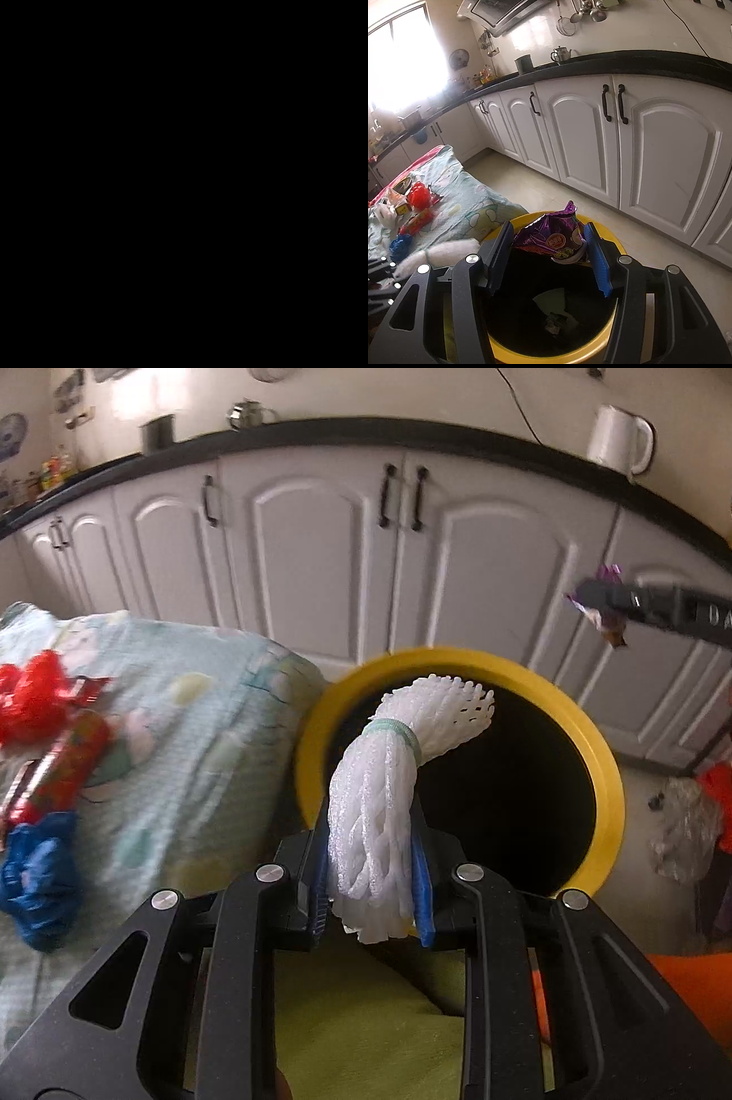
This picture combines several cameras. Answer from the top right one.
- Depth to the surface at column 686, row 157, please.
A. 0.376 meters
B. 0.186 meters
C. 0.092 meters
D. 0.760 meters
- A
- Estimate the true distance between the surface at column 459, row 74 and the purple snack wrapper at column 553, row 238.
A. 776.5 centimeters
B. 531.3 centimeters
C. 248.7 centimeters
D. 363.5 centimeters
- C
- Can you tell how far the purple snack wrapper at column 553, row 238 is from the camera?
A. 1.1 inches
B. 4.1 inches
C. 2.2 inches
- B
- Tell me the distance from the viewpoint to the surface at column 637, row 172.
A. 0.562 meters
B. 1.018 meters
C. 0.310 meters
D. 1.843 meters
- A
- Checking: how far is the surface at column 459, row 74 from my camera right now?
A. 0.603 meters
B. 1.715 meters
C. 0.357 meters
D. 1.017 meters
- B
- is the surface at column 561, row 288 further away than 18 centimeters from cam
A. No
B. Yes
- B
